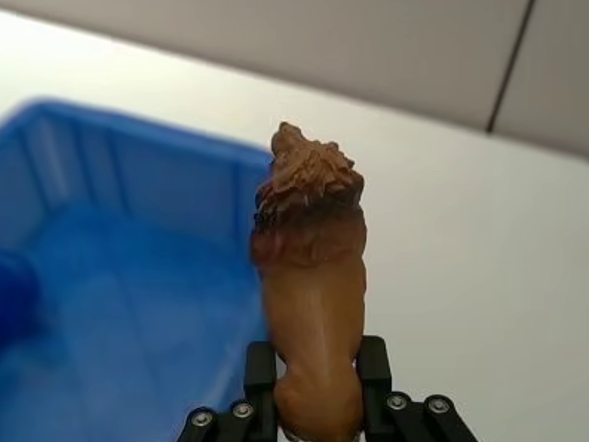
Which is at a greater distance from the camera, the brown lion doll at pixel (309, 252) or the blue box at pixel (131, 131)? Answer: the blue box
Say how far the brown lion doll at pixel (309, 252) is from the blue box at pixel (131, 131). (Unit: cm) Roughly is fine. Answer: 18 cm
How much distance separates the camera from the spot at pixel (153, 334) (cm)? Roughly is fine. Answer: 30 cm
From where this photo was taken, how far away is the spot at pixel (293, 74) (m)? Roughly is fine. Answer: 0.49 m
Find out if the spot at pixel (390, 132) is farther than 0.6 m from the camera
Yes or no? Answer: no
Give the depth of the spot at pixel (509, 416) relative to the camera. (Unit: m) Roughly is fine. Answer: 0.29 m
